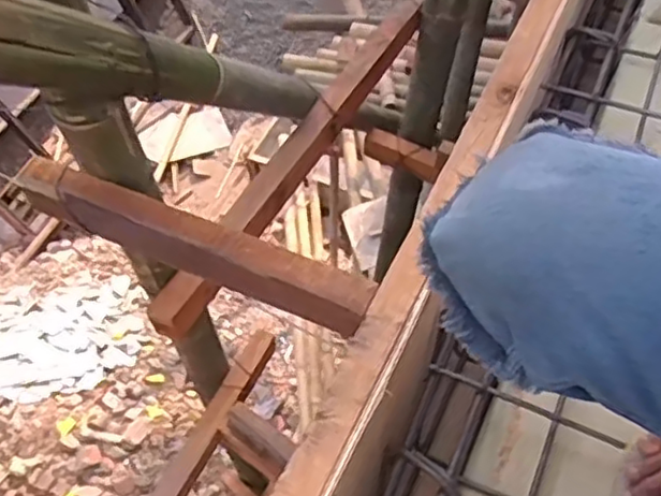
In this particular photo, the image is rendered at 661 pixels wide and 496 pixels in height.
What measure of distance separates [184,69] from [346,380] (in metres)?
0.34

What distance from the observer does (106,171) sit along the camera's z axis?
2.451 ft

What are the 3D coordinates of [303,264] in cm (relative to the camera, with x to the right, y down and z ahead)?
(-2.6, 1.6, 67.0)

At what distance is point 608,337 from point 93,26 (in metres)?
0.44

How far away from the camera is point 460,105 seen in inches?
91.96

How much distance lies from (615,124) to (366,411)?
0.60m

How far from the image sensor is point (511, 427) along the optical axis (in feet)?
2.34

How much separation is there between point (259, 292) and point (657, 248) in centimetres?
39.9

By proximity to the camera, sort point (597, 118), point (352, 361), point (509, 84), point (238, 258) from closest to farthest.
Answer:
point (352, 361), point (238, 258), point (509, 84), point (597, 118)

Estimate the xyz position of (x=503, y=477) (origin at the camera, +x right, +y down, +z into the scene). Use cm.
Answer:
(16.8, 22.2, 68.2)

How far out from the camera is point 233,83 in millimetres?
833

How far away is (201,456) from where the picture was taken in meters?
1.19

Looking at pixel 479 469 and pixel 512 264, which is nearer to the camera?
pixel 512 264

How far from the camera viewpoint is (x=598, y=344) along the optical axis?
37.2 cm

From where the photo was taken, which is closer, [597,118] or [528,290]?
[528,290]

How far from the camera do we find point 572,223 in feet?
1.21

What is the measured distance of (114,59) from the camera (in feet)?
1.89

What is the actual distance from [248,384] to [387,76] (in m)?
1.60

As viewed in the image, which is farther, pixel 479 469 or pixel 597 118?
pixel 597 118

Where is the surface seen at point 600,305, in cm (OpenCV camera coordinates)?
(14.1, 3.0, 36.8)

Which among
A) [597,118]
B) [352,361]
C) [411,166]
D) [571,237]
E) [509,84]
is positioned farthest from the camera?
[411,166]

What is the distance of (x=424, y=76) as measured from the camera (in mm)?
1386

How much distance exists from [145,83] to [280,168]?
48.0cm
